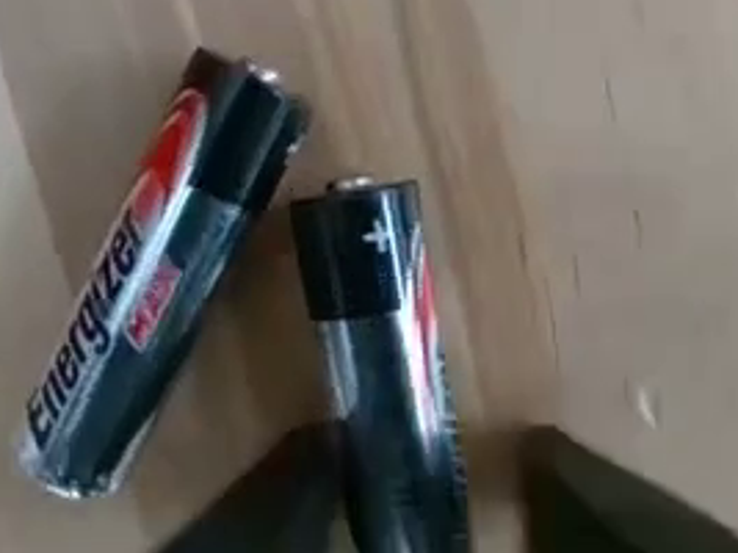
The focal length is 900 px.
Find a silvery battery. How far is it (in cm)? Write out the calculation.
Pixel: (233, 128)
Endpoints: (50, 490), (260, 70)
Size in pixels = sqrt((260 - 50)**2 + (490 - 70)**2) = 470 px
Physical size ~ 4.6 cm
Depth = focal length * physical size / size in pixels = 900 * 4.6 / 470 = 8.8 cm
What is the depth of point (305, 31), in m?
0.094
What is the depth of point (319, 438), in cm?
9.9
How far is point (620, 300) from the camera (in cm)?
10.1
